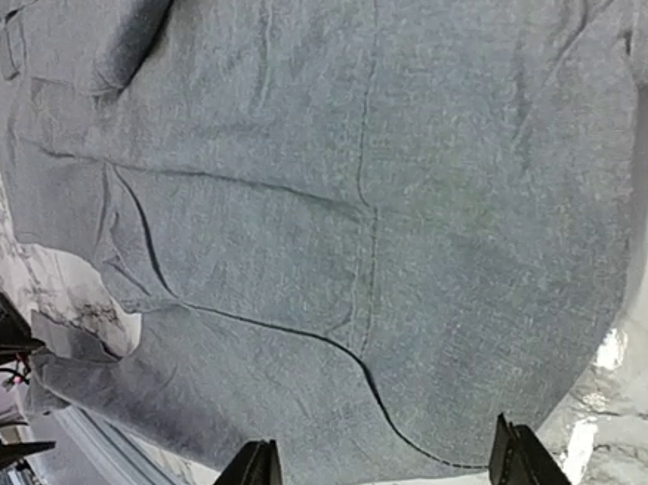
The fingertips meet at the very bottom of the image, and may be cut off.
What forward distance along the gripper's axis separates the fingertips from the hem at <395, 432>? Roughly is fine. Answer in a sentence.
The approach depth from the fingertips to the hem at <395, 432> is about 0.06 metres.

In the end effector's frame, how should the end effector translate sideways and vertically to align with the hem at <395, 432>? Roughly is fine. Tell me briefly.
Move 0.01 metres to the right and 0.06 metres down.

